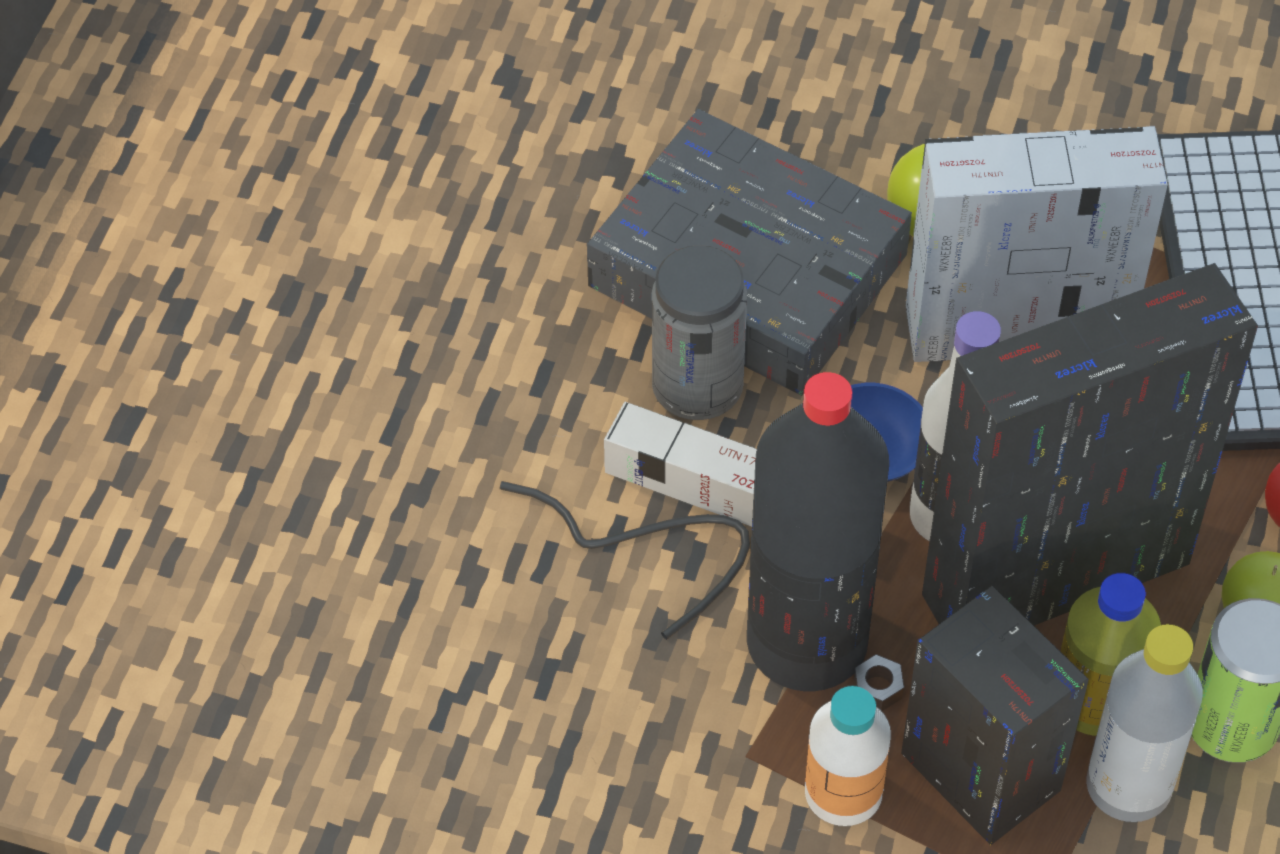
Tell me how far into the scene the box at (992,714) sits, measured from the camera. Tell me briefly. It's roughly 1.90m from the lens.
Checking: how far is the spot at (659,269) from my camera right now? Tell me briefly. About 2.13m from the camera.
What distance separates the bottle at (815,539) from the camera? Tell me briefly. 1.92m, roughly.
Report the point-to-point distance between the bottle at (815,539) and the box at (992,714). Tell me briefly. About 0.16m apart.
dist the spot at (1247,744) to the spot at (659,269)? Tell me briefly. I get 0.54m.
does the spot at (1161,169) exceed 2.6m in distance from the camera no
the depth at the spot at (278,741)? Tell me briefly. Somewhere near 2.07m.
